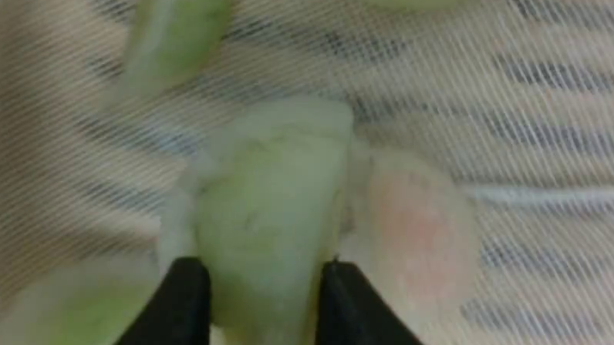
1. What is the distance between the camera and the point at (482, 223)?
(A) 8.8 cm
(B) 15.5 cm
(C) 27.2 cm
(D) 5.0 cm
B
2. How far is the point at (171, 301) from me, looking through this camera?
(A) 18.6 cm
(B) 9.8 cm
B
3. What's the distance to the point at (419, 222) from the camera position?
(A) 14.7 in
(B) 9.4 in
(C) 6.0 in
C
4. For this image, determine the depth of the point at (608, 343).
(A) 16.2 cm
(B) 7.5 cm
A
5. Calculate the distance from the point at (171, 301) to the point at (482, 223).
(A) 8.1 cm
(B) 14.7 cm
A
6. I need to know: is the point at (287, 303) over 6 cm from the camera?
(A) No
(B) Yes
B
